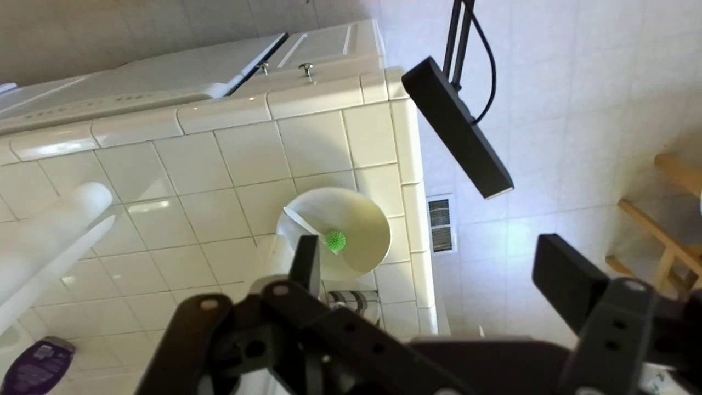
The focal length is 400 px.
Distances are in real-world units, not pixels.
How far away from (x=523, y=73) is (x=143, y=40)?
1.445 m

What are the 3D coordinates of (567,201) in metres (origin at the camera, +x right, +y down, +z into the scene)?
(0.975, 0.005, 1.829)

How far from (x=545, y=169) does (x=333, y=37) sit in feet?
3.695

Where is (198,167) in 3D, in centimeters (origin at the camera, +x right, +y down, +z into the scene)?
(-27.7, -5.9, 72.0)

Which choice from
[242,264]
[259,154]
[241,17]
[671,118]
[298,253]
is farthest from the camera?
[671,118]

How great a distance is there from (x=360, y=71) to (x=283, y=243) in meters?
0.346

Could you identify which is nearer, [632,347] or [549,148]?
[632,347]

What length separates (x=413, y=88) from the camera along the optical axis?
1.256 ft

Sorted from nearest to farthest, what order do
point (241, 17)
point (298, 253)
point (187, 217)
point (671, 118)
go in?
point (298, 253)
point (187, 217)
point (241, 17)
point (671, 118)

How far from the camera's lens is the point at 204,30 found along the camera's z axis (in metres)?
1.487

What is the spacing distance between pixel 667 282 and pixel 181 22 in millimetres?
2200

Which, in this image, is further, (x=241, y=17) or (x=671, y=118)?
(x=671, y=118)

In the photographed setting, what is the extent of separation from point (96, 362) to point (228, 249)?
1.752ft

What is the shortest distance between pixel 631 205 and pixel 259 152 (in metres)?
1.760

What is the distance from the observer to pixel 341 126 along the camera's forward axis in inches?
26.61

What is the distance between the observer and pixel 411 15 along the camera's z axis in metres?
1.452

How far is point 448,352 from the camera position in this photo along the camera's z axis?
0.092 m

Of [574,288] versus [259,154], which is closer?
[574,288]

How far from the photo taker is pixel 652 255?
196.9cm

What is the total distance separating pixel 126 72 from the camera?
48.14 inches

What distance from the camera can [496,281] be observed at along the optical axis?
2.076 meters

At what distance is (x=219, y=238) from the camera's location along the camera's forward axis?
0.800 meters

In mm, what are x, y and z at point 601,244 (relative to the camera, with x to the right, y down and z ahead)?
(1198, 217, 1944)
